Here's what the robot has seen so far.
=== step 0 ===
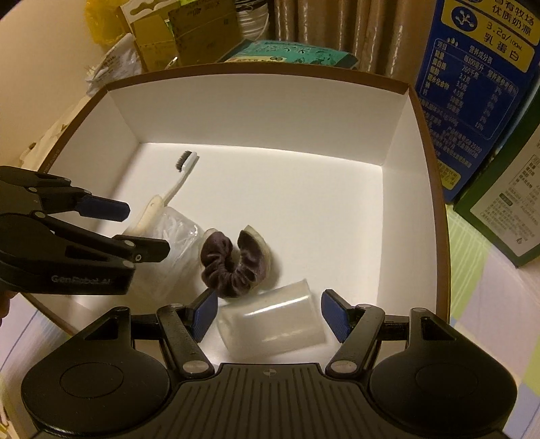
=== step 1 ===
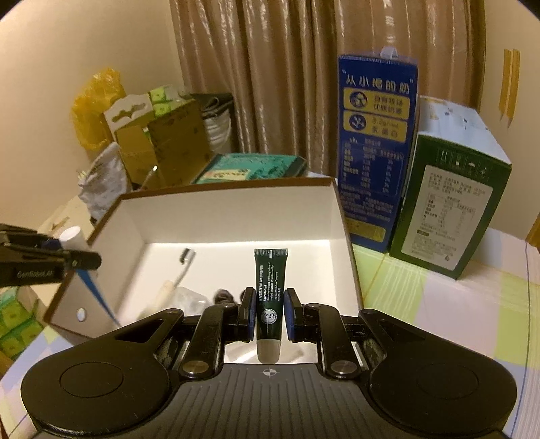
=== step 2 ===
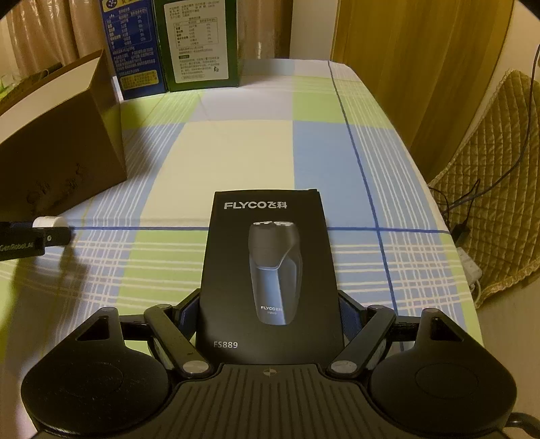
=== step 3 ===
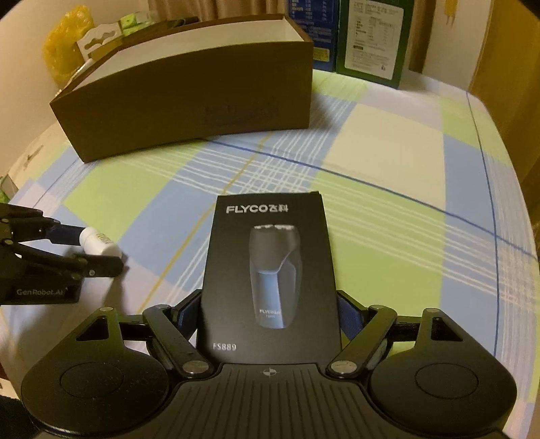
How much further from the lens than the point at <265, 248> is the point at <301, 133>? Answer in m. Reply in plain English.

I'd say 0.157 m.

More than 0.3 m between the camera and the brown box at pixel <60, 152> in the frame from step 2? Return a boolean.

false

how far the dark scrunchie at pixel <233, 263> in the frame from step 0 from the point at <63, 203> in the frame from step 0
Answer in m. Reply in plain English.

0.148 m

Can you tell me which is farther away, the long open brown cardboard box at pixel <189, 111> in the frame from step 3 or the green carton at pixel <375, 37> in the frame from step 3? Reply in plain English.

I think the green carton.

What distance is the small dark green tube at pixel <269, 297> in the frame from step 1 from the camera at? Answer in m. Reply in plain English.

It's about 0.120 m away.

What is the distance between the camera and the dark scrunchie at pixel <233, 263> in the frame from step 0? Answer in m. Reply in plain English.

Around 0.202 m.

